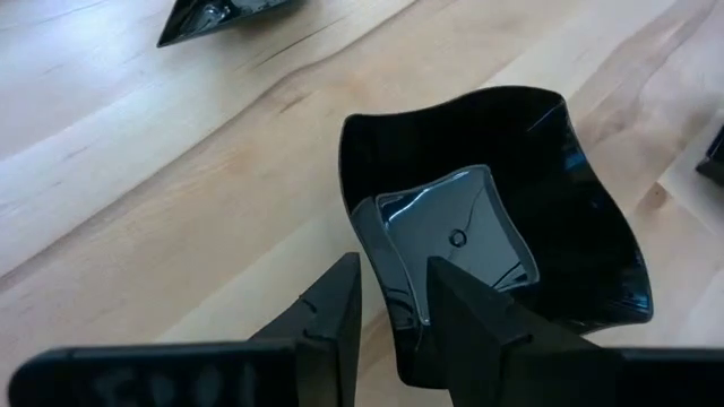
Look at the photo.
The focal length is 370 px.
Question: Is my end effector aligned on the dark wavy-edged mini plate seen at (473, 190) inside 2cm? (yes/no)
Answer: No

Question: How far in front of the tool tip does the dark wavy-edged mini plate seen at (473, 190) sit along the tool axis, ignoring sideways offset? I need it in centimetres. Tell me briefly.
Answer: Around 3.6cm forward.

